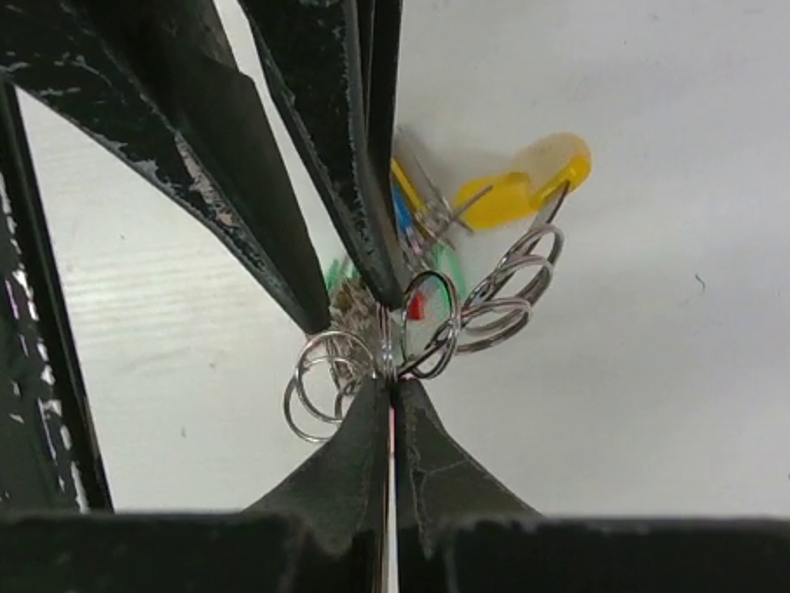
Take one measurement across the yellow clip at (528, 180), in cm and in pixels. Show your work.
Real size ≈ 6.5 cm
Endpoints: (464, 219), (587, 146)
Apparent size = √((587 − 464)² + (219 − 146)²) = 143 px
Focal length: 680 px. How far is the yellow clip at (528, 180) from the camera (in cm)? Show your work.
Distance = focal length × real size / apparent size = 680 × 6.5 / 143 = 30.9 cm
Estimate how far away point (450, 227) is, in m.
0.317
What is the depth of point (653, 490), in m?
0.362
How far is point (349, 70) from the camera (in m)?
0.104
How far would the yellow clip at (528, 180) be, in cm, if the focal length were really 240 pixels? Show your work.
Distance = focal length × real size / apparent size = 240 × 6.5 / 143 = 10.9 cm
